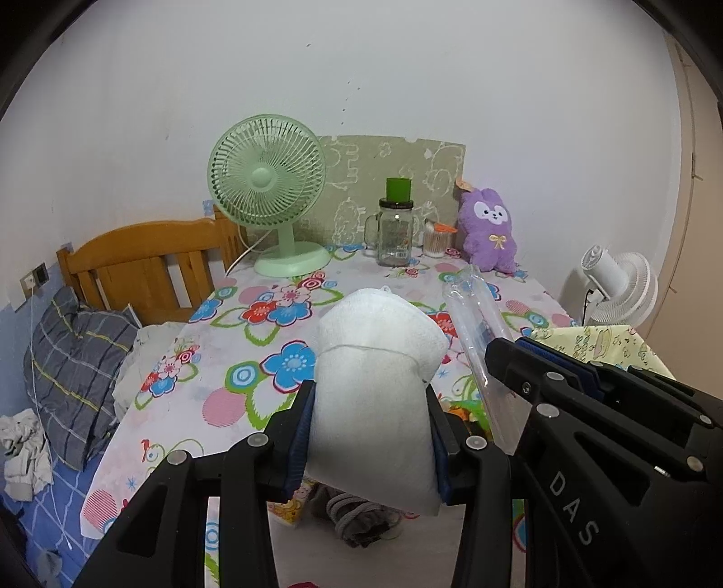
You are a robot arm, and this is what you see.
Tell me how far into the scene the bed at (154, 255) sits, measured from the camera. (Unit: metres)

0.656m

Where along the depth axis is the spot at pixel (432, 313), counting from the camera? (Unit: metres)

0.443m

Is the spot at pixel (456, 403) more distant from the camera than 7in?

yes

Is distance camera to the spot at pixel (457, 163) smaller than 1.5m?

yes

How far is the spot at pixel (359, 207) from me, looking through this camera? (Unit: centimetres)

66.0cm

